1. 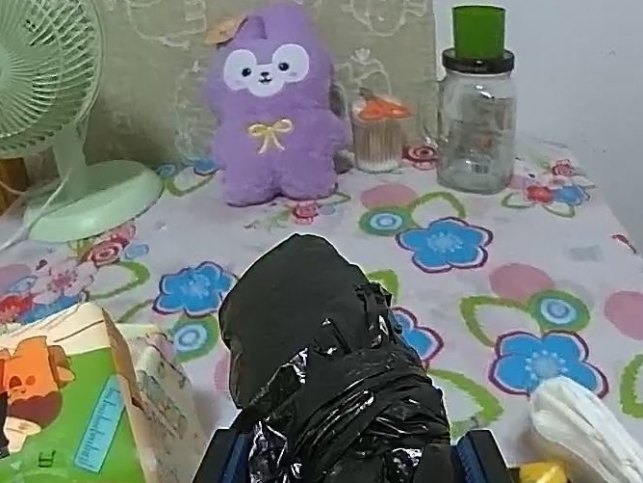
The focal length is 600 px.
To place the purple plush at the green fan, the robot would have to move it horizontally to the left in the image.
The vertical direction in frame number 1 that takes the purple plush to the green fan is up.
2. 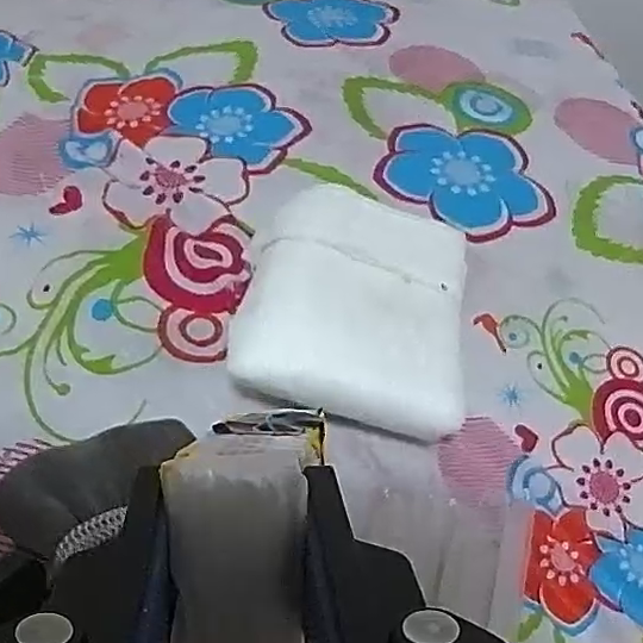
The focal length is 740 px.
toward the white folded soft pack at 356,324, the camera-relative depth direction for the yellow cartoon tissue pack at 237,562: farther
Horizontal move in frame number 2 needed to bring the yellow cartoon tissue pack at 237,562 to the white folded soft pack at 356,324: right.
